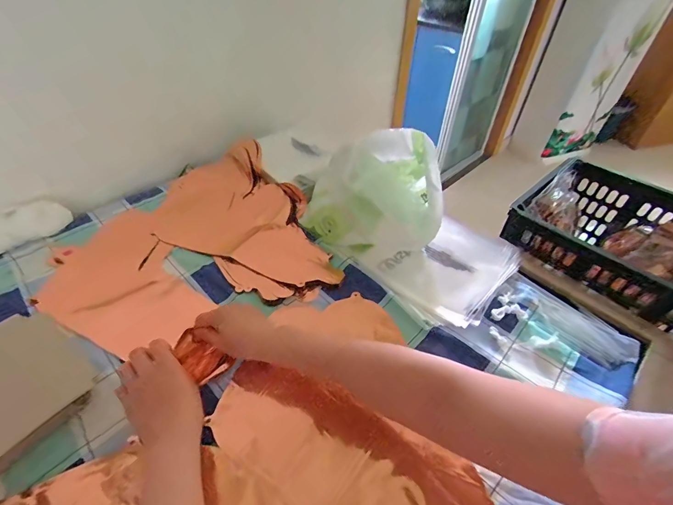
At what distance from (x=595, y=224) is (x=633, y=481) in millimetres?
788

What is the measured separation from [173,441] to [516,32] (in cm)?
243.4

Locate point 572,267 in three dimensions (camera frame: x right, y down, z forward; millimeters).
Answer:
(448, 28, 639)

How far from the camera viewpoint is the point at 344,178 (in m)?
0.555

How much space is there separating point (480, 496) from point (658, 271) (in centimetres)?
66.5

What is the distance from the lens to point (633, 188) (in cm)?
75.1

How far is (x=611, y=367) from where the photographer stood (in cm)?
48.3

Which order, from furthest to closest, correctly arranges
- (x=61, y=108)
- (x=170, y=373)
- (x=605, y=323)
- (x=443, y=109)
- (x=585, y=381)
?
1. (x=443, y=109)
2. (x=61, y=108)
3. (x=605, y=323)
4. (x=585, y=381)
5. (x=170, y=373)

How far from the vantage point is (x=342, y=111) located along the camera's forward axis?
1510mm

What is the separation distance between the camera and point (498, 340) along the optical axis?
1.638 feet

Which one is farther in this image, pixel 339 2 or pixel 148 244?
pixel 339 2

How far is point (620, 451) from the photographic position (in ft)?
0.751

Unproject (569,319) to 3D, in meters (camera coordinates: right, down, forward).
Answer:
(0.375, 0.107, 0.541)

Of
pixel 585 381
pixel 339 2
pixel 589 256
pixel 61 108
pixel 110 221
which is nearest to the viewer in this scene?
pixel 585 381

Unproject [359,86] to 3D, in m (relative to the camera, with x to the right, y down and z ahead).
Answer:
(0.096, -0.684, 1.389)

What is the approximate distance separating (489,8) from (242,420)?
6.638 ft

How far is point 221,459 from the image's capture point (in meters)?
0.382

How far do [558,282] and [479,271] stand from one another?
0.484ft

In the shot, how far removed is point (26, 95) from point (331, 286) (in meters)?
0.771

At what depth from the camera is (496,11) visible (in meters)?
1.658

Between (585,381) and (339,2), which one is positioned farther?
(339,2)

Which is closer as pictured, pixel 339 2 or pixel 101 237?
pixel 101 237

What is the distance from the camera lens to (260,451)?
392mm
